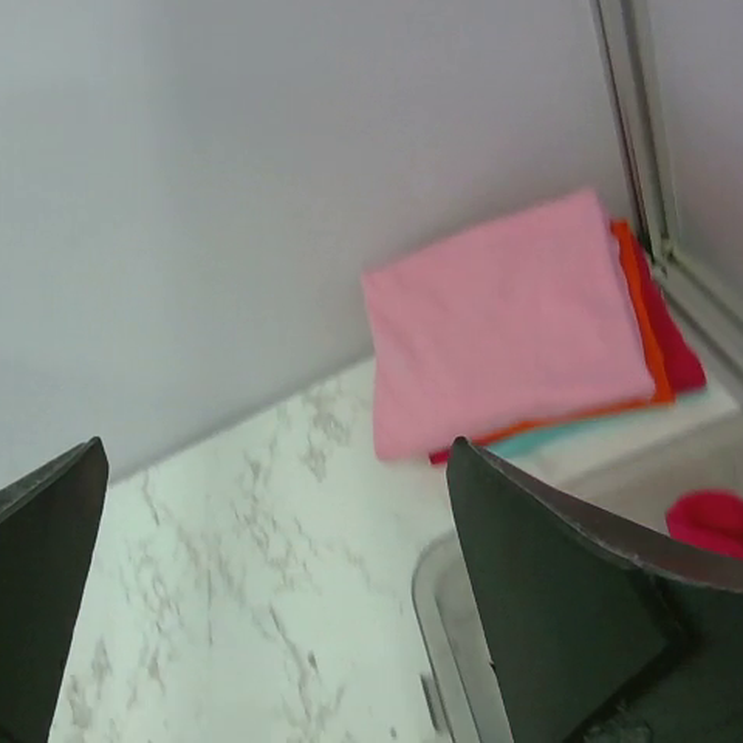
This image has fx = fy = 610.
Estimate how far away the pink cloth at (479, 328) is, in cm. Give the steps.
Real span: about 22.0 cm
Endpoints: (377, 355), (625, 290)
Span in the image = sqrt((625 - 377)^2 + (355 - 290)^2) = 256 px
Distance from the camera = focal length * real span / span in the image = 610 * 22.0 / 256 = 52.4 cm
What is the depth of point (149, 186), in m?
0.563
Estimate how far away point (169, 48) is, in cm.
48.4
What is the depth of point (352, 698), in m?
0.498
